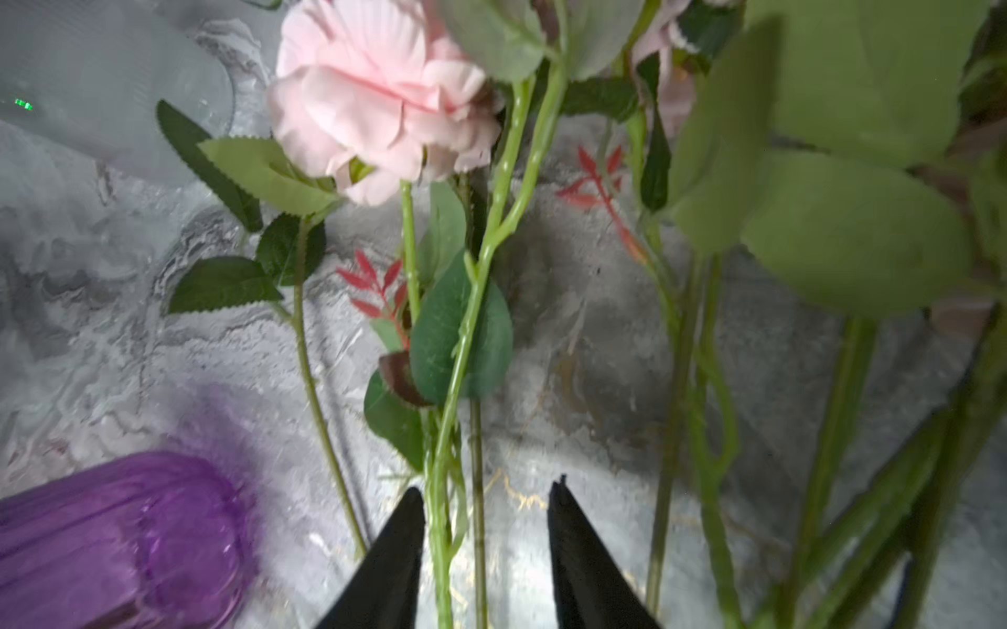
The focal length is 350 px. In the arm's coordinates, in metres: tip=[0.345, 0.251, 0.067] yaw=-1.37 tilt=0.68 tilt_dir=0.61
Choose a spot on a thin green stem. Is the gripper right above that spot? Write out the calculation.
Thin green stem: pixel (659, 535)
Spot straight below the gripper: (523, 453)
Offset right in the picture ~ 0.050 m
Offset up in the picture ~ -0.024 m
Picture right, in the arm's axes = (cos(yaw), sin(yaw)) = (cos(-1.37), sin(-1.37)) = (0.199, -0.980)
Picture up, in the arm's axes = (-sin(yaw), cos(yaw)) = (0.980, 0.199)
Move = offset right * picture right + offset up * picture up = 0.050 * (0.199, -0.980) + (-0.024) * (0.980, 0.199) = (-0.014, -0.054) m
Target = tip + move = (0.345, 0.251) + (-0.014, -0.054) = (0.331, 0.197) m
Distance to move = sqrt((-0.014)**2 + (-0.054)**2) = 0.056 m
Lined up (within 0.02 m)? 0.056 >= 0.02, so no
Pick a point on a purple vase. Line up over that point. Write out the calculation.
Purple vase: pixel (103, 531)
Spot straight below the gripper: (523, 453)
Offset right in the picture ~ -0.161 m
Offset up in the picture ~ -0.026 m
Picture right, in the arm's axes = (cos(yaw), sin(yaw)) = (cos(-1.37), sin(-1.37)) = (0.199, -0.980)
Picture up, in the arm's axes = (-sin(yaw), cos(yaw)) = (0.980, 0.199)
Move = offset right * picture right + offset up * picture up = -0.161 * (0.199, -0.980) + (-0.026) * (0.980, 0.199) = (-0.058, 0.153) m
Target = tip + move = (0.345, 0.251) + (-0.058, 0.153) = (0.287, 0.404) m
Distance to move = sqrt((-0.058)**2 + 0.153**2) = 0.164 m
Lined up already (within 0.02 m)? 0.164 >= 0.02, so no
